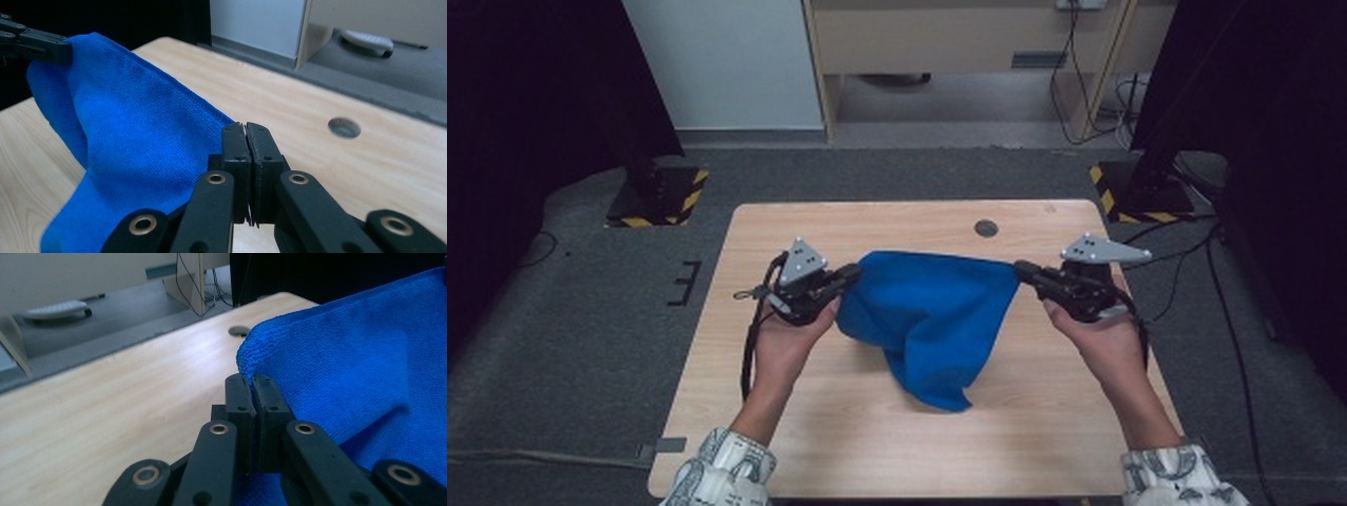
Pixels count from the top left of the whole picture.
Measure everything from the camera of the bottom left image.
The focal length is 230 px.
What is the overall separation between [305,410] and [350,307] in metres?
0.091

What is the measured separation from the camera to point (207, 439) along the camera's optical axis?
6.5 cm

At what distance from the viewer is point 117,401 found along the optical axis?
1.092ft

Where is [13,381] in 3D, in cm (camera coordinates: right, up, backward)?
(-108.5, -1.3, -116.9)

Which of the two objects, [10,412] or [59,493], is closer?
[59,493]

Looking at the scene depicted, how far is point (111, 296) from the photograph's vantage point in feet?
6.395

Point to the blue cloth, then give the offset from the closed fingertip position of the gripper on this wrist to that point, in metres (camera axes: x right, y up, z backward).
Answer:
[359,369], offset (0.093, 0.015, -0.059)

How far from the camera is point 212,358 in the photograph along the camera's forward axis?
0.409 metres

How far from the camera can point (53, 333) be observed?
1.507 m

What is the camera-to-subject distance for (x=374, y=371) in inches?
7.02

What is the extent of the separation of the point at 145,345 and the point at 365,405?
38.4 cm

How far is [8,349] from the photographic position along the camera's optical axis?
111.5 cm

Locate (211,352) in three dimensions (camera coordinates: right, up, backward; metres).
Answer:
(-0.023, 0.050, -0.424)

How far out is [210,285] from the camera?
1943 millimetres

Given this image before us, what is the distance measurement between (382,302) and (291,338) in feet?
0.339

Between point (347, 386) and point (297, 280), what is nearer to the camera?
point (347, 386)

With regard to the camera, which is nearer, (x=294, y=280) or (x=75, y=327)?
(x=294, y=280)

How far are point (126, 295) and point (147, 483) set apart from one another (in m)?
2.221
